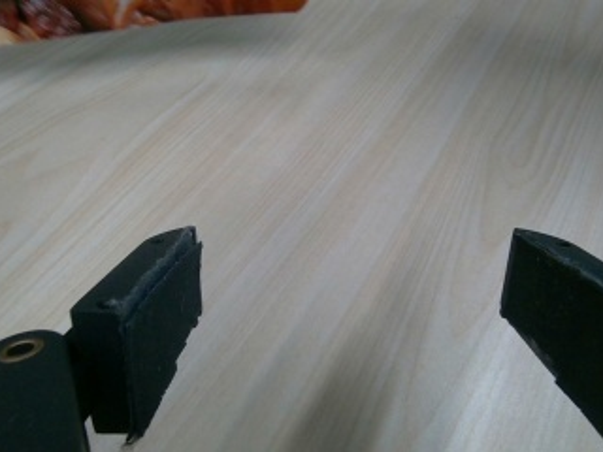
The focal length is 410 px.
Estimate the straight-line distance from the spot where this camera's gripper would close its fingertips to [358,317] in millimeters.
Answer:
45

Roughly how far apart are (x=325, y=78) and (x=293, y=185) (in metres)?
0.075

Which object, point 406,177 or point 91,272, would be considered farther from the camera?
point 406,177

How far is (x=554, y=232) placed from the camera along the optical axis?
0.172 metres

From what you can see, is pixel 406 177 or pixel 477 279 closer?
pixel 477 279

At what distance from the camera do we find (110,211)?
0.555ft

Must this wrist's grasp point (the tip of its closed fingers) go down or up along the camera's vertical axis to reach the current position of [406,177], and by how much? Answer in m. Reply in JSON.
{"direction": "up", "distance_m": 0.029}

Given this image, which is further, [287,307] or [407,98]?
[407,98]

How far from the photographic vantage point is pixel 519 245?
8.9 cm

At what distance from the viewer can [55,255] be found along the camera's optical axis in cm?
15.8

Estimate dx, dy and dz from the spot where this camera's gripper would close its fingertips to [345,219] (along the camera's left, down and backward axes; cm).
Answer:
(-0.5, -1.0, -5.8)

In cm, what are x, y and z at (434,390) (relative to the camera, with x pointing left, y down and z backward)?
(-4.5, 5.6, -13.6)

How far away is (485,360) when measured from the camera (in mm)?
142

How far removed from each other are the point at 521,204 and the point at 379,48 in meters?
0.121

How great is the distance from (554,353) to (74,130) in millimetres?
203

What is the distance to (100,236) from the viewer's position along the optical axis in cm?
16.3

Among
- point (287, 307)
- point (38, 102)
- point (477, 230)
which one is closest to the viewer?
point (287, 307)

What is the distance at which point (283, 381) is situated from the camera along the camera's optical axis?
136mm

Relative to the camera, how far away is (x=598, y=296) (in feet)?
0.225

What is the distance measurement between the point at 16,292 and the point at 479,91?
23.3 cm

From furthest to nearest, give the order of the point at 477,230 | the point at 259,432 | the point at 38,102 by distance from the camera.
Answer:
1. the point at 38,102
2. the point at 477,230
3. the point at 259,432

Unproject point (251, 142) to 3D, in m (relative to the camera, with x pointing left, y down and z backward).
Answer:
(0.023, -0.039, -0.192)

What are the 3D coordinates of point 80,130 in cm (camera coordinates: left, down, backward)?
(10.2, -4.4, -19.2)

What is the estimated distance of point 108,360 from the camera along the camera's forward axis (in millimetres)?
62

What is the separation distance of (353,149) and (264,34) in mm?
99

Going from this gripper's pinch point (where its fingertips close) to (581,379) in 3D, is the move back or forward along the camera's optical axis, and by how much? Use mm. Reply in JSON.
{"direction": "back", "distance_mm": 41}
